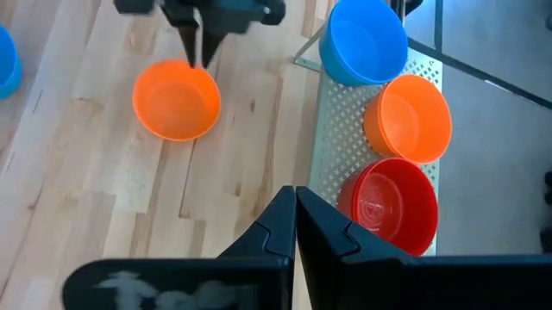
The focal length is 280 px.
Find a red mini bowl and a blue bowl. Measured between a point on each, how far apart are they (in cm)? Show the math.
Red mini bowl: pixel (388, 199), depth ≈ 37.7 cm
Blue bowl: pixel (363, 48), depth ≈ 39.4 cm
Gap in the image plane ≈ 21.1 cm
Depth gap = 39.4 - 37.7 = 1.7 cm
Distance = √(gap in the image plane² + depth gap²) = √(21.1² + 1.7²) = 21.2 cm
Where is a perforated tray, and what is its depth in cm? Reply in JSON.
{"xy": [343, 154], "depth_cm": 37.7}
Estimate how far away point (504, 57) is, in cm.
229.9
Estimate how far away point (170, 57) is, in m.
0.448
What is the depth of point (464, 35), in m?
2.165
